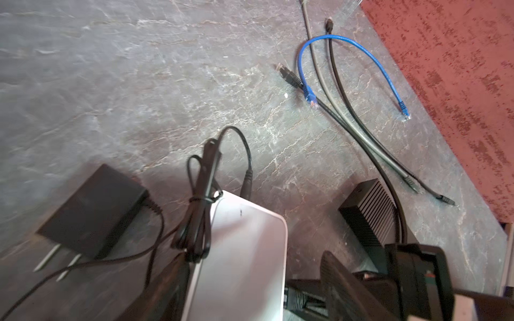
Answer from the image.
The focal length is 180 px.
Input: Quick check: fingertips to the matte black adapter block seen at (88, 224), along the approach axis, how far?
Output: Around 2.5 centimeters to go.
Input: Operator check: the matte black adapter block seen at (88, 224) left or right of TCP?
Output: Left.
